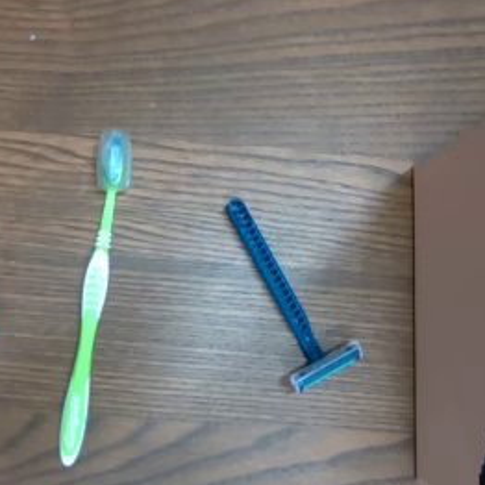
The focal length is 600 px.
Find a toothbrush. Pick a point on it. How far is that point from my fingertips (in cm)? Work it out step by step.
Where the fingertips would meet: pixel (188, 440), depth ~ 9.5 cm
Toothbrush: pixel (115, 141), depth ~ 33.9 cm
Ahead = object depth - fingertip depth = 33.9 - 9.5 = 24.4 cm
Right of the fingertips ~ -4.4 cm
Down from the fingertips ~ -8.2 cm
Total distance = sqrt(ahead**2 + right**2 + down**2) = sqrt(24.4**2 + (-4.4)**2 + (-8.2)**2) = 26.1 cm
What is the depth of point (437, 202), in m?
0.33
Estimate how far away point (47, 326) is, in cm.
34.0
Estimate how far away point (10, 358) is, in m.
0.34
